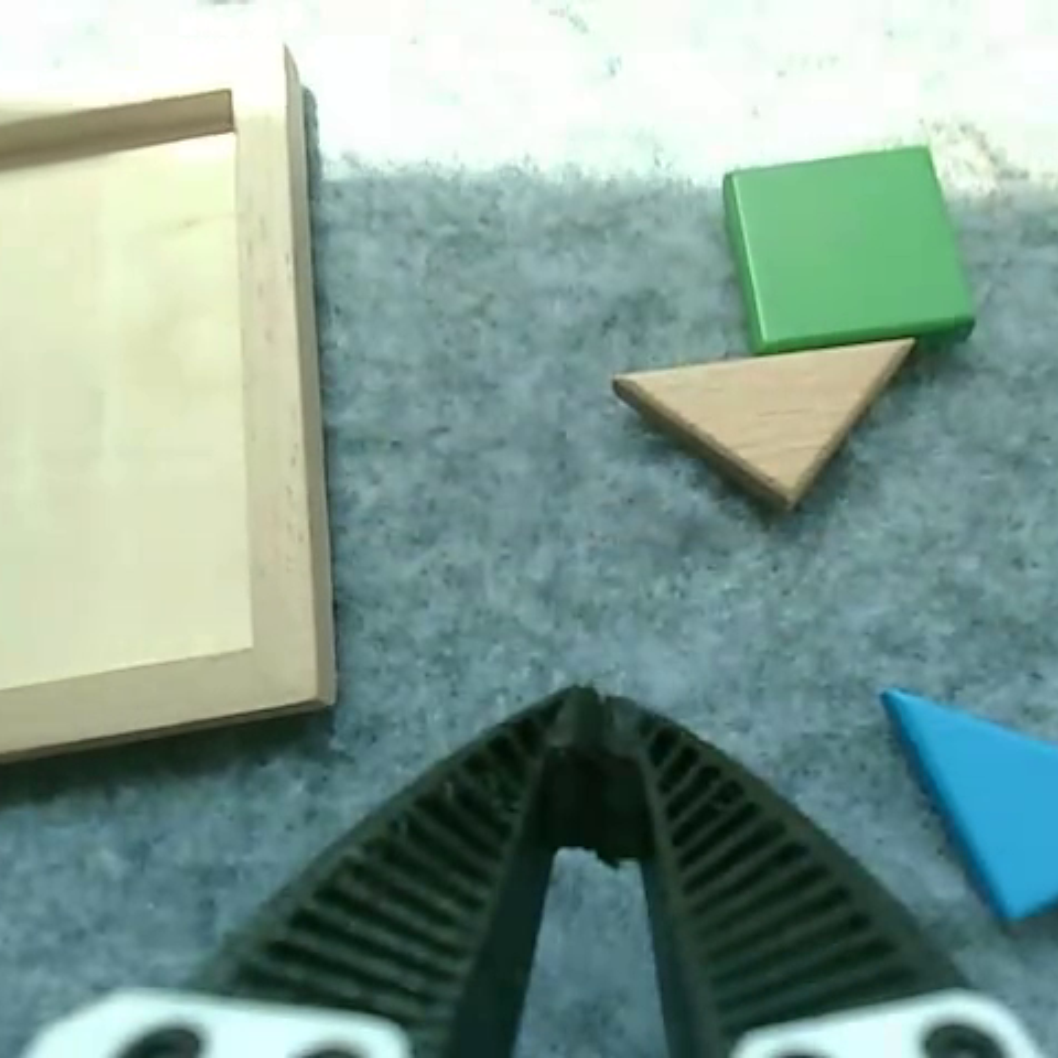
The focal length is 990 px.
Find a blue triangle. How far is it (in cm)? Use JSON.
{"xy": [1045, 821], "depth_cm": 13.8}
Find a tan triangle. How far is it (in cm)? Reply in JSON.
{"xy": [772, 417], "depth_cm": 15.4}
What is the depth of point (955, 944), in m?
0.14
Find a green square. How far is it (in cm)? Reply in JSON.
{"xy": [845, 241], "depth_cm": 16.2}
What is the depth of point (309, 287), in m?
0.17
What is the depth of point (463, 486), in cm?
16.3
